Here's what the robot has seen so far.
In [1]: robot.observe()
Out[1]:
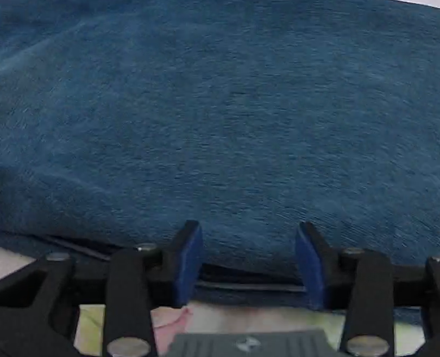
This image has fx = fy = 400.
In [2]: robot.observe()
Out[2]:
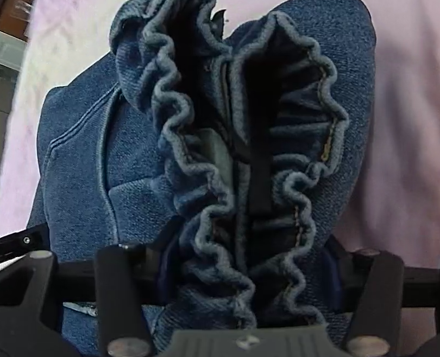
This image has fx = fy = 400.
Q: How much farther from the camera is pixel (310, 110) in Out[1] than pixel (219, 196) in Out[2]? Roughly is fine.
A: 10cm
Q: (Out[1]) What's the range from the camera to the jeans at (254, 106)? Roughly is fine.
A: 22cm
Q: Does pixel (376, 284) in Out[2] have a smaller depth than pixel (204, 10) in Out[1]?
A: yep
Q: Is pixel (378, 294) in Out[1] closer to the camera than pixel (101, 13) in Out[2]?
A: yep
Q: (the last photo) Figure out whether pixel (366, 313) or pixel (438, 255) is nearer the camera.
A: pixel (366, 313)
